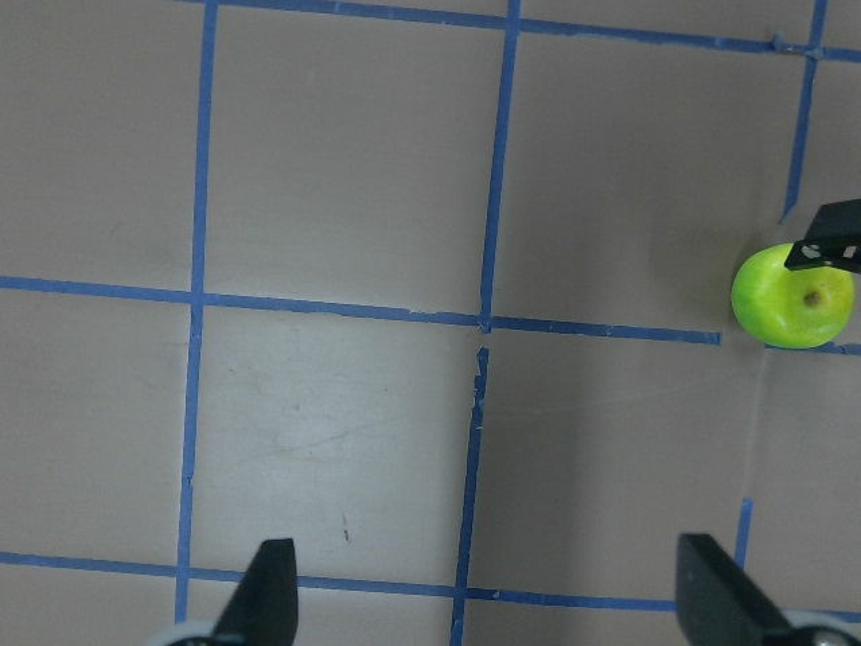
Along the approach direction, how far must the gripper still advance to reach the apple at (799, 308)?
about 30.5 centimetres

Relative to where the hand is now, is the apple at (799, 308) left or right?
right

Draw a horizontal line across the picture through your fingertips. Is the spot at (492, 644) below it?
yes

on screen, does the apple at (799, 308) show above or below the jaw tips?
above

